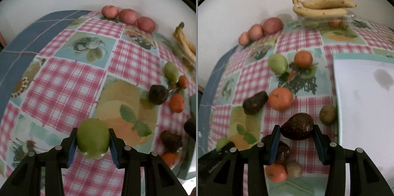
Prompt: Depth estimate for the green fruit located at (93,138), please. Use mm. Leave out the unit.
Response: 83

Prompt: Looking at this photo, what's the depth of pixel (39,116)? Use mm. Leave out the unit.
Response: 126

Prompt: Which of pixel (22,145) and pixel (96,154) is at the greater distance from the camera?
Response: pixel (22,145)

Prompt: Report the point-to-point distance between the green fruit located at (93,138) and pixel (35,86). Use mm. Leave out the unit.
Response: 142

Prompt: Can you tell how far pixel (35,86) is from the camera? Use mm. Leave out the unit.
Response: 144

